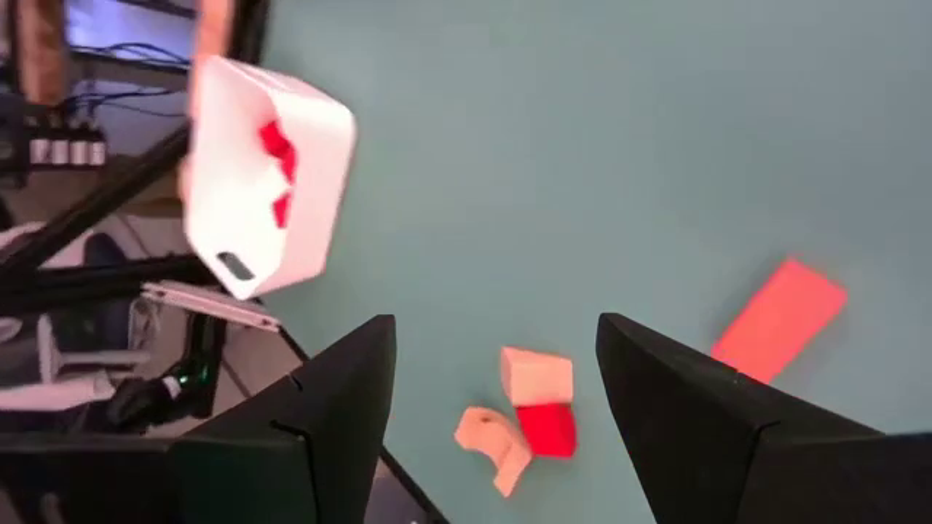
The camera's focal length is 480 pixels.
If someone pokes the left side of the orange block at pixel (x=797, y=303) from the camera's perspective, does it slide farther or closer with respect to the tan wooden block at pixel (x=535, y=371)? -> farther
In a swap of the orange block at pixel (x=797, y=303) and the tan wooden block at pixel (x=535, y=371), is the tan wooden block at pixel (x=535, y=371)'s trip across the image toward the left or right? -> right
